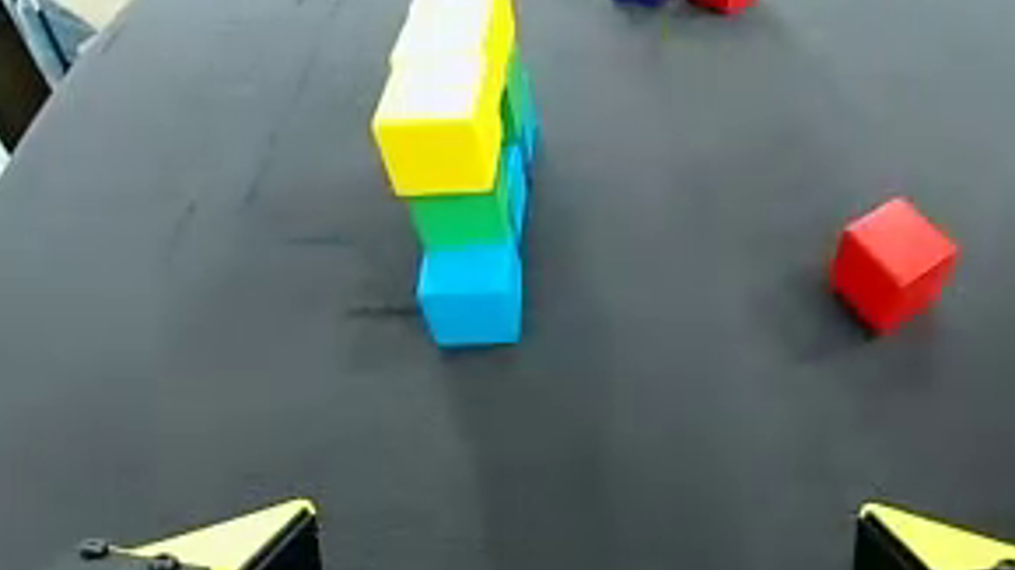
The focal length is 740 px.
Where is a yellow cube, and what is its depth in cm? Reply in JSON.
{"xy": [435, 127], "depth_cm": 20.4}
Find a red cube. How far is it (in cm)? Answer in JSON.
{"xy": [894, 257], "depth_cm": 23.3}
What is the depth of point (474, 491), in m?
0.224
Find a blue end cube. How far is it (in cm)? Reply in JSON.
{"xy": [467, 285], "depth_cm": 23.7}
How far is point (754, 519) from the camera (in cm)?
21.0
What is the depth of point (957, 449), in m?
0.215
